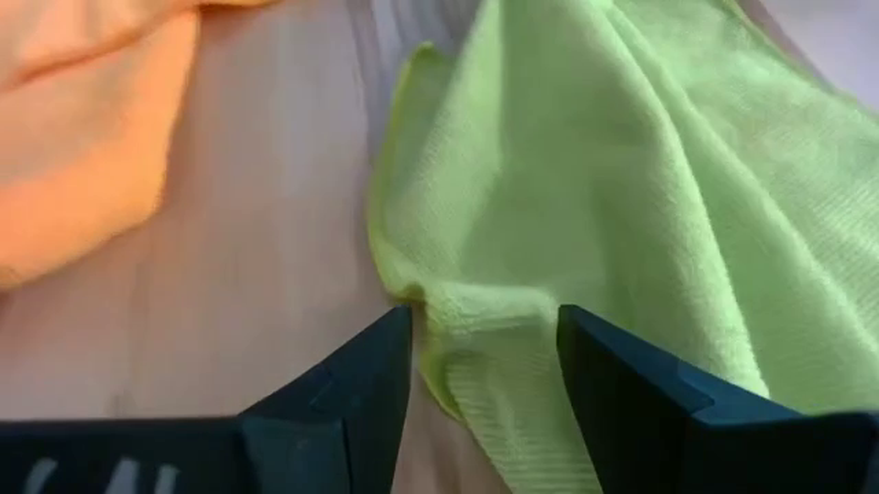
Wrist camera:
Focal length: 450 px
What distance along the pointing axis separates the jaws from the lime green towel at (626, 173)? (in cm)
about 3.3 cm

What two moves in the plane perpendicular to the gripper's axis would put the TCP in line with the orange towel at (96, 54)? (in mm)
left by 155 mm, then up by 67 mm

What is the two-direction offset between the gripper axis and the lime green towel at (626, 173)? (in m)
right by 0.042 m, then up by 0.031 m

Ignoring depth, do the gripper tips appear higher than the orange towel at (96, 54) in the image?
no

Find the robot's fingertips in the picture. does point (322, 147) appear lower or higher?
higher

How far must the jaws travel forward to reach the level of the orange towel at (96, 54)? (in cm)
about 10.3 cm

